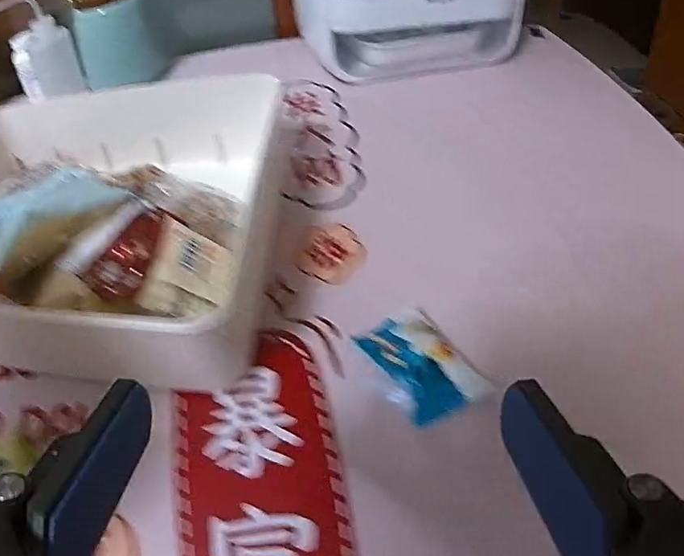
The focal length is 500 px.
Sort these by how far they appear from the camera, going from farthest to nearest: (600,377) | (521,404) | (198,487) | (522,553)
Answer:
(600,377) → (198,487) → (522,553) → (521,404)

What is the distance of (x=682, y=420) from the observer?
0.25m

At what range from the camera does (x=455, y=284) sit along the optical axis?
33.5 centimetres

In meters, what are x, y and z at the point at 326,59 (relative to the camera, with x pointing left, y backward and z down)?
(0.016, -0.500, -0.238)

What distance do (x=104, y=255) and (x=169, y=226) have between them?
4.7cm

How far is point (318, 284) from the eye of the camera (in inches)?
13.39

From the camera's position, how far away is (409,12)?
44.5 centimetres

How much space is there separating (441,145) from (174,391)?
314 mm

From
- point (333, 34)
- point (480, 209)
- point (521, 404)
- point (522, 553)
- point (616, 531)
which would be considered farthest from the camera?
point (333, 34)

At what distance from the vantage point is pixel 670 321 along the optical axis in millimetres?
302

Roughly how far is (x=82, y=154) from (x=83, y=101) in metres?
0.06

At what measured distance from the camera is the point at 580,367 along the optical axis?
0.940 ft

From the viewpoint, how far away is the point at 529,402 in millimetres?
104

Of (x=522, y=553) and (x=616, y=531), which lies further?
(x=522, y=553)

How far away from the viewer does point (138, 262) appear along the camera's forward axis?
28.7cm

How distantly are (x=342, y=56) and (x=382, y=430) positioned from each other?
1.272 ft

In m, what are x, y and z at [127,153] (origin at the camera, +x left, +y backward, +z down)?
(0.201, -0.420, -0.116)

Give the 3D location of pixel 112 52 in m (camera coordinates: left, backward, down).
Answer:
(0.275, -0.498, -0.268)

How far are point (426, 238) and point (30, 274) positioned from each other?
0.933 feet

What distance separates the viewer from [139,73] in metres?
0.53

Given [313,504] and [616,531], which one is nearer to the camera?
[616,531]

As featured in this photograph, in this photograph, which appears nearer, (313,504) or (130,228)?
(313,504)

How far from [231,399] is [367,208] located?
0.19 metres
